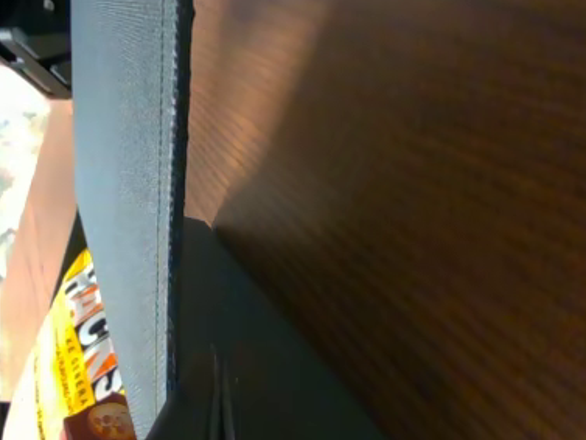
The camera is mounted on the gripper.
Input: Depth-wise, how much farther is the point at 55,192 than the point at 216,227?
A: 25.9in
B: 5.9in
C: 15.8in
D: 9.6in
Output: C
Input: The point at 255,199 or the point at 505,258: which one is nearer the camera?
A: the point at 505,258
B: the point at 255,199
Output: A
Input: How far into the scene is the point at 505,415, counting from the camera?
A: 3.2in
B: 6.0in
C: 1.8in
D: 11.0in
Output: B
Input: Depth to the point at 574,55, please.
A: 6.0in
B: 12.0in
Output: A
